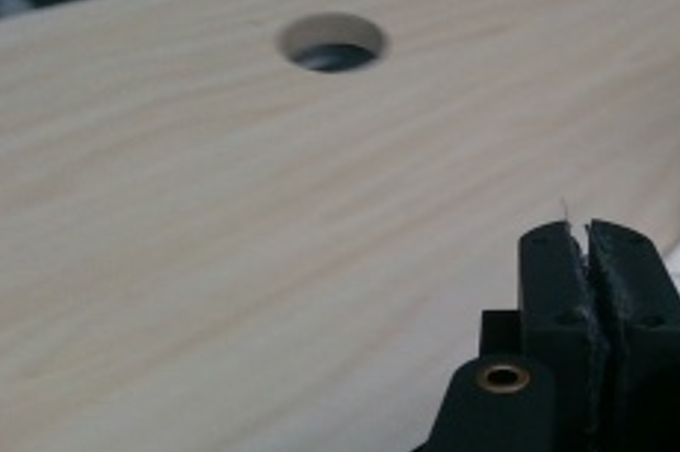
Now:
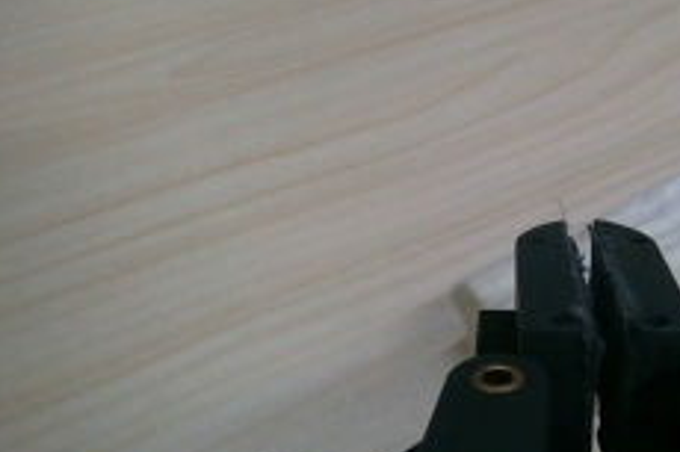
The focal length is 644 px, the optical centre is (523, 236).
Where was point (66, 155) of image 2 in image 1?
out of view
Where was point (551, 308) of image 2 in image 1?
on the gripper
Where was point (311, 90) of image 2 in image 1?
[196, 373]
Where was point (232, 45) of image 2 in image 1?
[96, 318]
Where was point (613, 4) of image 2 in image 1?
[526, 202]
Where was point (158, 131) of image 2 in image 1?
out of view
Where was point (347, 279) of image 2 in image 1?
out of view
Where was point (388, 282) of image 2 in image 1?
out of view
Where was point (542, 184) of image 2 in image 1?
out of view
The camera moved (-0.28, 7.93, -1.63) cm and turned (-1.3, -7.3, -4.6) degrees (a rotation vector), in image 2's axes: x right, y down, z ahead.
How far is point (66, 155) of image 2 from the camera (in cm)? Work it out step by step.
Match in image 1: out of view, so can't triangulate
Depth by eye ≈ 19.1 cm
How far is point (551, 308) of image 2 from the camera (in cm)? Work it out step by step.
Match in image 1: it moves with the camera, so can't triangulate
Depth by eye ≈ 8.3 cm
